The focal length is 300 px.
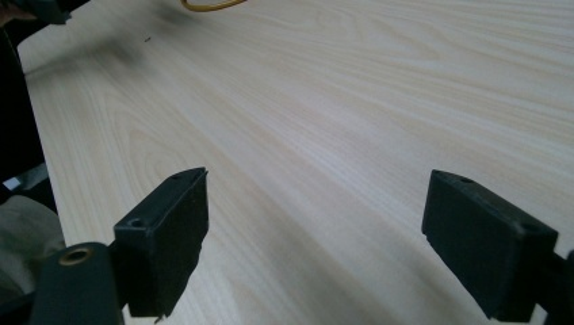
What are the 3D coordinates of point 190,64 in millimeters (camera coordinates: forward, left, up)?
(267, 88, 89)

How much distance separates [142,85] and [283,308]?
23.9 centimetres

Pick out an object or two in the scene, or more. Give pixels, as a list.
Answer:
- gold hoop [209,7]

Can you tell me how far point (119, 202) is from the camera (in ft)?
0.608

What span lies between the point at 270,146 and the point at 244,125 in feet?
0.098

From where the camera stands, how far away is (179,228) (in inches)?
2.95

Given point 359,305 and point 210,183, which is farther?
point 210,183

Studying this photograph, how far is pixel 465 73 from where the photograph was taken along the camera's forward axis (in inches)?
6.41

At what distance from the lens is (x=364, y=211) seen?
0.132 meters

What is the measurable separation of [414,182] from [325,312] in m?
0.068

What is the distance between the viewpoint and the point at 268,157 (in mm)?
170

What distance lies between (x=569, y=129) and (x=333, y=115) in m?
0.107

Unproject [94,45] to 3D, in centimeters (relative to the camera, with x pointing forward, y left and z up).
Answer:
(37.9, 25.0, 15.2)

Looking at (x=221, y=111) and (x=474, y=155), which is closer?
(x=474, y=155)

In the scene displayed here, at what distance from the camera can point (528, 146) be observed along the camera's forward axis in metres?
0.128

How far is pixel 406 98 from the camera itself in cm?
16.5

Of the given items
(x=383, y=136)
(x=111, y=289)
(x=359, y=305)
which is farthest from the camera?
(x=383, y=136)

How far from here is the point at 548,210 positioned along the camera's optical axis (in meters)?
0.111
